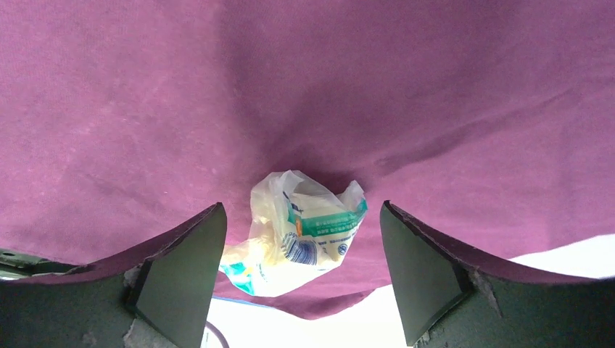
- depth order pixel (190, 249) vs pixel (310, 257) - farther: pixel (310, 257)
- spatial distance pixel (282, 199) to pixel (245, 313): 30 cm
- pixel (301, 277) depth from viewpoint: 15 cm
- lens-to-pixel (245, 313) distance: 39 cm
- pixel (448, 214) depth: 21 cm
